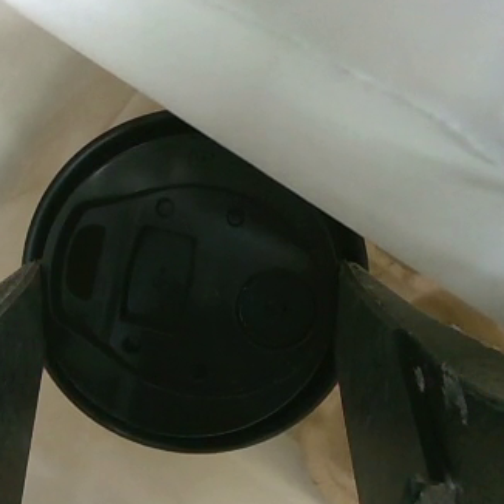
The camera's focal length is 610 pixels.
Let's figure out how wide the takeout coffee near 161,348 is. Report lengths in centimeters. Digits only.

8.2

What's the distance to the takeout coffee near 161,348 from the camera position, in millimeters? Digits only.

143

